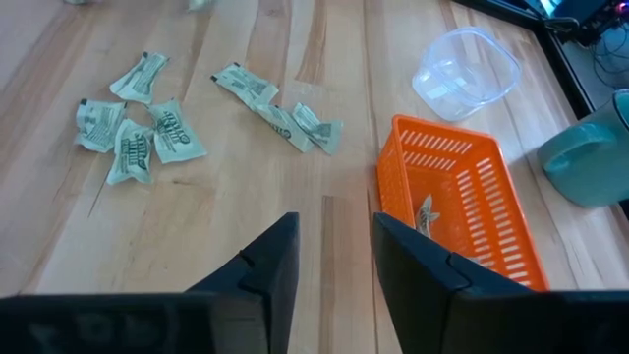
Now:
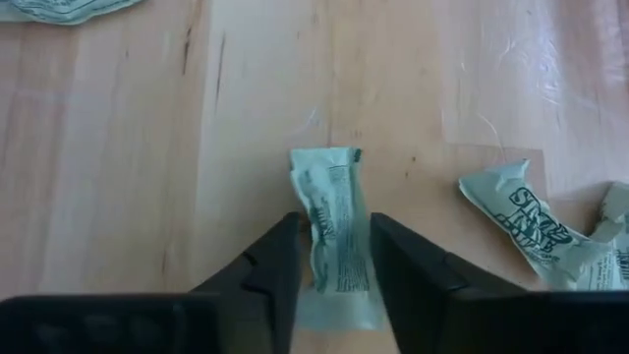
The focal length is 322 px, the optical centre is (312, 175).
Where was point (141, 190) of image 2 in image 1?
out of view
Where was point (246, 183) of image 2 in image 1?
out of view
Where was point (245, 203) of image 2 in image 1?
out of view
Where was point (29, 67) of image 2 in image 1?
out of view
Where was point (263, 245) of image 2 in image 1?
on the gripper
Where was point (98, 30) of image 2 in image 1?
out of view
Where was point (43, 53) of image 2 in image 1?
out of view
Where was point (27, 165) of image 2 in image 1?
out of view
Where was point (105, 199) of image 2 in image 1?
out of view
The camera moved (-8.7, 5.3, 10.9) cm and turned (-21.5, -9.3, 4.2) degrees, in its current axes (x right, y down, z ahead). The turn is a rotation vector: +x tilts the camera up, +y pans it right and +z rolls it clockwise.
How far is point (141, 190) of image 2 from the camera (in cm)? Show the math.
Match in image 1: out of view, so can't triangulate
Estimated depth: about 10.0 cm
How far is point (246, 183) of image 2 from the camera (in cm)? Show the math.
Match in image 1: out of view, so can't triangulate
Estimated depth: about 10.5 cm
